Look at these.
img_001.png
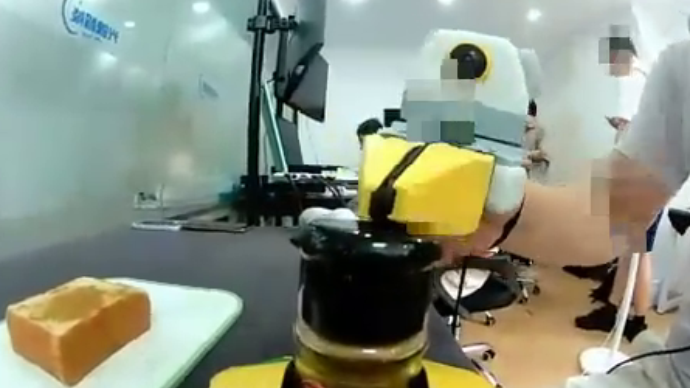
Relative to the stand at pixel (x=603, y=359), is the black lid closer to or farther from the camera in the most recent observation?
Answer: closer
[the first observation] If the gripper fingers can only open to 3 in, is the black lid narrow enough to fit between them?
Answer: yes
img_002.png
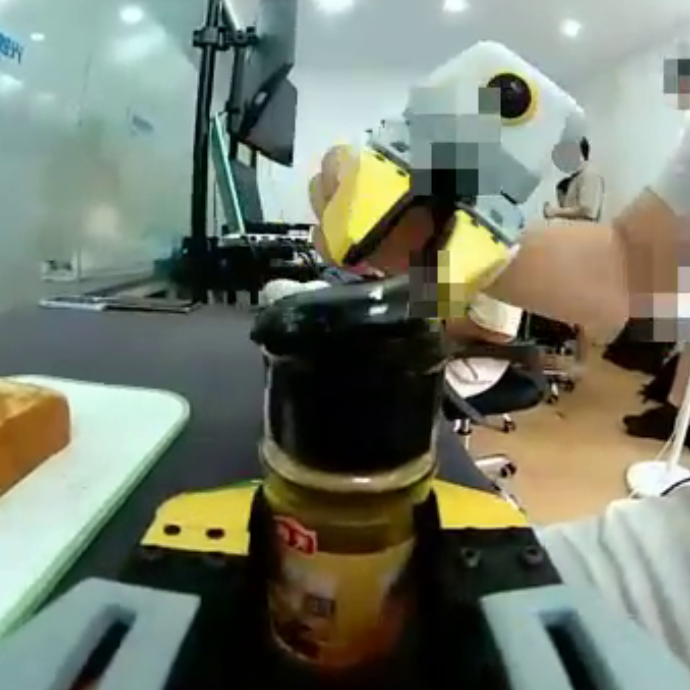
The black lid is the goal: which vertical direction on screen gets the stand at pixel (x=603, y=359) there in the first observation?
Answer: up
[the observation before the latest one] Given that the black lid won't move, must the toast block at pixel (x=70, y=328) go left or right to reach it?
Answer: right
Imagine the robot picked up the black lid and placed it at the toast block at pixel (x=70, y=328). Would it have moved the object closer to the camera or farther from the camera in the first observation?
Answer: farther
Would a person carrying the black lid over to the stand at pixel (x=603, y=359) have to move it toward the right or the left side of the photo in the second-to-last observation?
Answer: right
